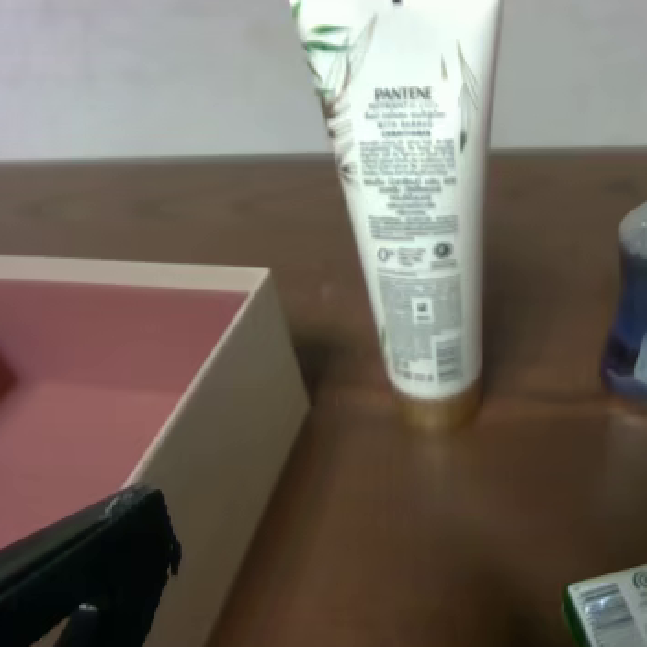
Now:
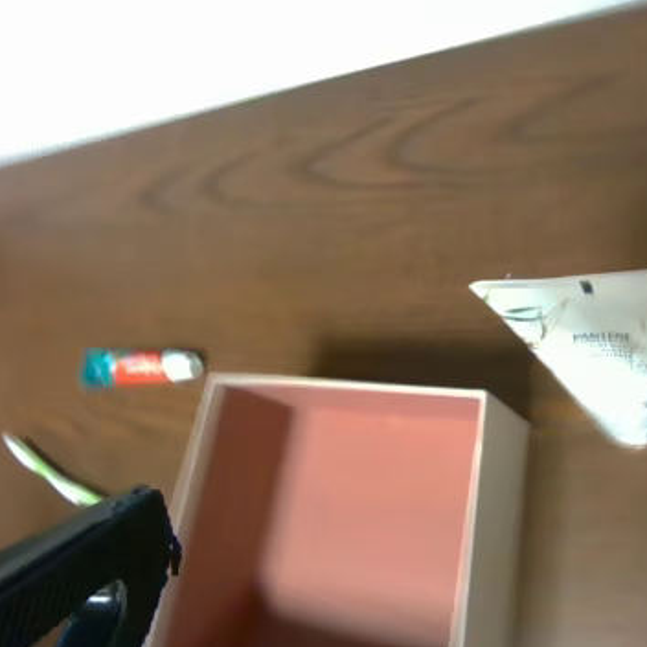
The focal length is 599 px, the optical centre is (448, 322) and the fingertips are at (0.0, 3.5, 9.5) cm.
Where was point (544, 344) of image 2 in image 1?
[347, 101]
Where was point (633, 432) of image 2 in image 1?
[419, 342]
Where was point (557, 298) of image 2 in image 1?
[367, 14]
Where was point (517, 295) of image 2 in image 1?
[329, 8]
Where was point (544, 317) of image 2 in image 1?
[351, 47]
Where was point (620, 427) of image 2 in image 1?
[404, 329]
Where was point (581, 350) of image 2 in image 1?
[380, 122]
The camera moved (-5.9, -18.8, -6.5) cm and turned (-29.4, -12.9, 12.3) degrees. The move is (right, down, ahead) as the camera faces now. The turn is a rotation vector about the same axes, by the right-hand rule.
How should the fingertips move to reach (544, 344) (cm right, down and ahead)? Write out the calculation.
Same point in image 1: (347, 101)
Lens distortion: small
Corrected for the turn = (347, 101) rotated by (29.4, 12.9, -12.3) degrees = (367, -337)
Parallax in y = -337 - 344 = -681 px
Pixels from centre = -337 - 322 = -659 px
Depth = (focal length × move down - pixels from centre × move ahead) / parallax = (599 × (-18.8) - (-659) × (-6.5)) / (-681) = (-11261.2 - 4283.5) / (-681) = -15544.7 / (-681) = 22.8 cm
Right of the camera = (x - centre x) × depth / focal length = (544 - 448) × 22.8 / 599 = 3.7 cm
Down from the camera = (y - centre y) × depth / focal length = (344 - 322) × 22.8 / 599 = 0.8 cm
Offset = (right, down, depth) - fingertips = (3.7, 0.8, 22.8) - (0.0, 3.5, 9.5) = (3.7, -2.7, 13.3) cm
Would the fingertips close on that exact spot? no
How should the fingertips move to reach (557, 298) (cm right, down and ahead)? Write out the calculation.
Same point in image 1: (367, 14)
Lens distortion: small
Corrected for the turn = (367, 14) rotated by (29.4, 12.9, -12.3) degrees = (353, -533)
Parallax in y = -533 - 298 = -831 px
Pixels from centre = -533 - 322 = -855 px
Depth = (focal length × move down - pixels from centre × move ahead) / parallax = (599 × (-18.8) - (-855) × (-6.5)) / (-831) = (-11261.2 - 5557.5) / (-831) = -16818.7 / (-831) = 20.2 cm
Right of the camera = (x - centre x) × depth / focal length = (557 - 448) × 20.2 / 599 = 3.7 cm
Down from the camera = (y - centre y) × depth / focal length = (298 - 322) × 20.2 / 599 = -0.8 cm
Offset = (right, down, depth) - fingertips = (3.7, -0.8, 20.2) - (0.0, 3.5, 9.5) = (3.7, -4.3, 10.7) cm
Would the fingertips close on that exact spot? no
